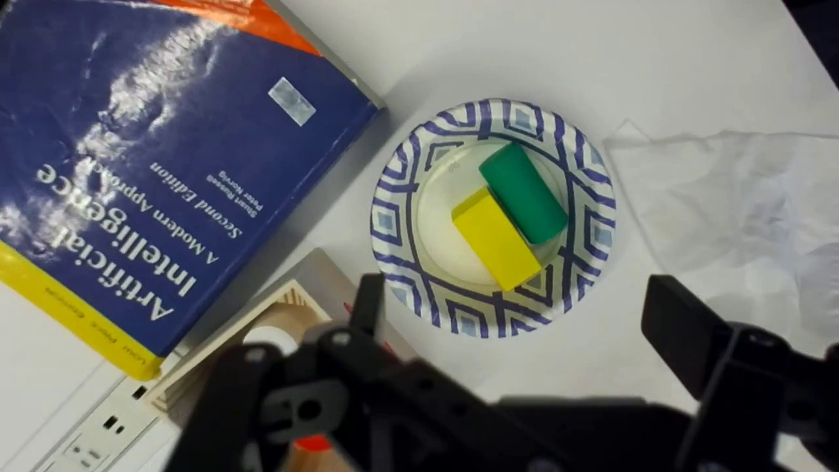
Input: Is the green cylindrical block at pixel [528, 202] wider than what fits between fingers that open to 5 centimeters? Yes or no?
Output: no
Input: Imagine sliding the yellow block at pixel [482, 221] to where the green cylindrical block at pixel [528, 202] is: how far left/right, up/down and forward/back does it go, by the camera's axes? Roughly is fine.
Output: right: 3 centimeters; up: 1 centimeter; back: 0 centimeters
